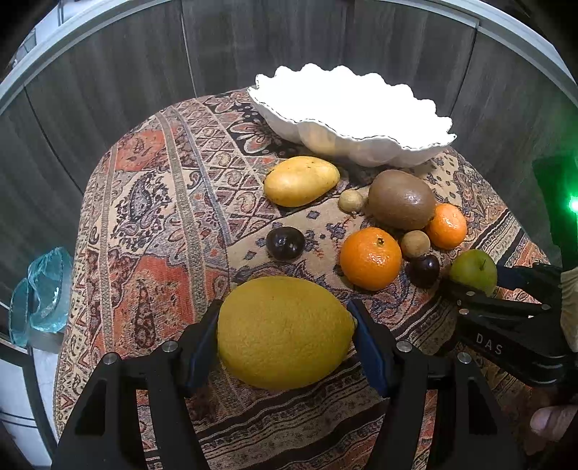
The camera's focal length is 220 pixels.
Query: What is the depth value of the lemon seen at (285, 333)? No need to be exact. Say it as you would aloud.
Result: seventy-six millimetres
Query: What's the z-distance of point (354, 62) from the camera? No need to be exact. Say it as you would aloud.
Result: four hundred sixty-two millimetres
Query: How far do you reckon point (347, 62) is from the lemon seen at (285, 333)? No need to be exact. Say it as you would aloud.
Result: seven hundred thirty-one millimetres
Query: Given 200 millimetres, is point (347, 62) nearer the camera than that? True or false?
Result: false
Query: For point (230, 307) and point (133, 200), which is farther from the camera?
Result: point (133, 200)
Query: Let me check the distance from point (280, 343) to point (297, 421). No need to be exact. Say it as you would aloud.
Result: eighty-seven millimetres
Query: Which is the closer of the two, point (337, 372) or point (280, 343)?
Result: point (280, 343)
